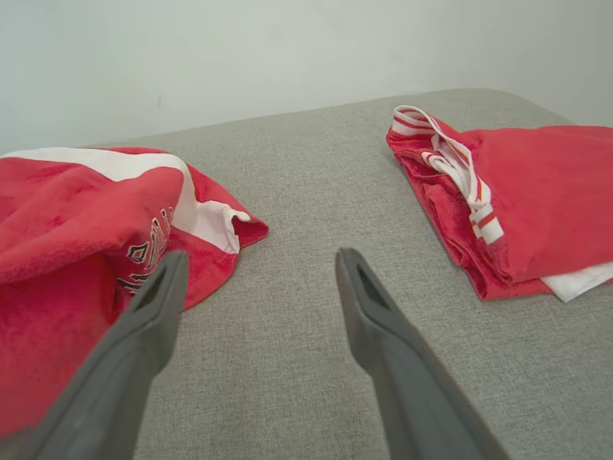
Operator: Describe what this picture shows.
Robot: Two dark gripper fingers are open above a grey surface, with a loosely bunched red and white garment on the left and a folded red one with white trim on the right.
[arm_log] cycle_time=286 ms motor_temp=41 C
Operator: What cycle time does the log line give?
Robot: 286 ms
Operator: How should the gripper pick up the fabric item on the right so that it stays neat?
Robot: Slide one finger beneath it and grip all the layers together so it doesn't unfold.
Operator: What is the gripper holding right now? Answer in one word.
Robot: Nothing
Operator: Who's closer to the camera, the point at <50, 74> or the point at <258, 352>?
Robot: point at <258, 352>
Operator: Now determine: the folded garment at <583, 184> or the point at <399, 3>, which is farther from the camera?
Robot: point at <399, 3>
